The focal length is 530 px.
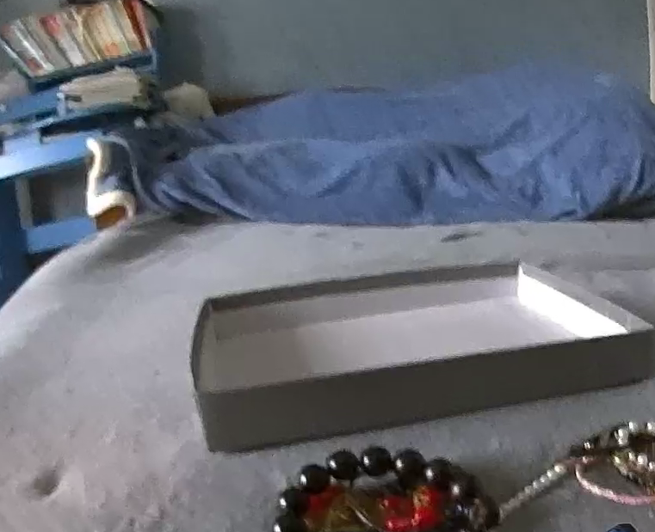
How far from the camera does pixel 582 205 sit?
3.410 feet

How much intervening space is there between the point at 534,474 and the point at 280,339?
0.247 meters

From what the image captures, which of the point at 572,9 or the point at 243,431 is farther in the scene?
the point at 572,9

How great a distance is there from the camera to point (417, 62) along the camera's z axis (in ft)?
6.132

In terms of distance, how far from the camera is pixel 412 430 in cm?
27.4

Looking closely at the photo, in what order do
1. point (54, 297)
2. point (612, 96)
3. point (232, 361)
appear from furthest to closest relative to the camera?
point (612, 96)
point (54, 297)
point (232, 361)

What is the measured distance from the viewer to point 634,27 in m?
1.818

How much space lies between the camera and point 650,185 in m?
1.005

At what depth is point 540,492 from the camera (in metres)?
0.205

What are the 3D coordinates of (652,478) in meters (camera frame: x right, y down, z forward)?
(0.153, 0.093, 0.200)

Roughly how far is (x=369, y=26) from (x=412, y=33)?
15.9 centimetres

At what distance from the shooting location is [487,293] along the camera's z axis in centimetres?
47.5

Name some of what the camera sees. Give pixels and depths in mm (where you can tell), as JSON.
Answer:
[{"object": "black bead bracelet", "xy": [383, 520]}, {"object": "shallow grey box", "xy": [417, 385], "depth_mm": 273}]

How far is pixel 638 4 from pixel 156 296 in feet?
7.360

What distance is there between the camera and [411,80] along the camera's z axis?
1883mm

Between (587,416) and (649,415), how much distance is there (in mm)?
41

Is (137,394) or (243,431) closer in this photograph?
(243,431)

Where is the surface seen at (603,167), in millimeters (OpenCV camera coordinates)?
(583, -242, 1033)
